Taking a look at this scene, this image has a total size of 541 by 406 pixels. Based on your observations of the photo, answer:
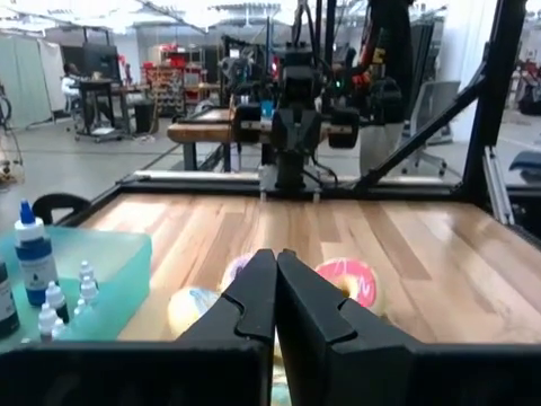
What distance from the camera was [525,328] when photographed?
1.207 ft

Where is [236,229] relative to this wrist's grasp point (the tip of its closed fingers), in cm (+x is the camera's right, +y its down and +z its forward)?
(-5.8, 2.2, 46.6)

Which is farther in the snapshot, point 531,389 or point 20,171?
point 20,171

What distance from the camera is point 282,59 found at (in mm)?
590

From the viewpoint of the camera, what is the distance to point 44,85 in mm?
4587

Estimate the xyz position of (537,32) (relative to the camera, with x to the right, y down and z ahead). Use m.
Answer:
(2.675, -1.720, 3.845)

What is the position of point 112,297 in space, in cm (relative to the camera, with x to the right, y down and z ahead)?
(-15.1, 9.0, 33.6)

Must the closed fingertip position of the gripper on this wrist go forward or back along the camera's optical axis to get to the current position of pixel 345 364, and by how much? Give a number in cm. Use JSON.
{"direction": "back", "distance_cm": 5.4}

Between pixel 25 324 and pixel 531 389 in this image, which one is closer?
pixel 531 389

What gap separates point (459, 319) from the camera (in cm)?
37.5

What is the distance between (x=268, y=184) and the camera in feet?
2.464

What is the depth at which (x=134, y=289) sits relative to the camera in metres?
0.371

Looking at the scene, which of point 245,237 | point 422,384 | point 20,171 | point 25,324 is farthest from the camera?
point 20,171

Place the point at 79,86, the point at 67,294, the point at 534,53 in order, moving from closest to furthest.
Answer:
the point at 67,294
the point at 534,53
the point at 79,86

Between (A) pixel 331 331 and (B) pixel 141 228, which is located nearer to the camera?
(A) pixel 331 331

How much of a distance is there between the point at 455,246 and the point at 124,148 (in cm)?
426.8

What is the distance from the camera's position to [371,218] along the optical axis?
25.26 inches

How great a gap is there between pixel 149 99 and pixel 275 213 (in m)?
4.533

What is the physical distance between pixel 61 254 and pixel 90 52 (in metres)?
5.029

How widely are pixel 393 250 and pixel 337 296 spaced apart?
1.567ft

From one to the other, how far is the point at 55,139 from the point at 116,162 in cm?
164.4

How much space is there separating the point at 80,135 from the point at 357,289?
5166 millimetres

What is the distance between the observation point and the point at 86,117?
4702 mm

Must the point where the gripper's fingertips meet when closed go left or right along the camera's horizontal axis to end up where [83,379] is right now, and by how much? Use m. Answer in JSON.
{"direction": "left", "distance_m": 0.021}

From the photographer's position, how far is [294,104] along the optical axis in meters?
0.565

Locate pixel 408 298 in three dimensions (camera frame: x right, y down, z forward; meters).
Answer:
(0.151, 0.105, 0.410)

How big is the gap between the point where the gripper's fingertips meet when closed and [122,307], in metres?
0.293
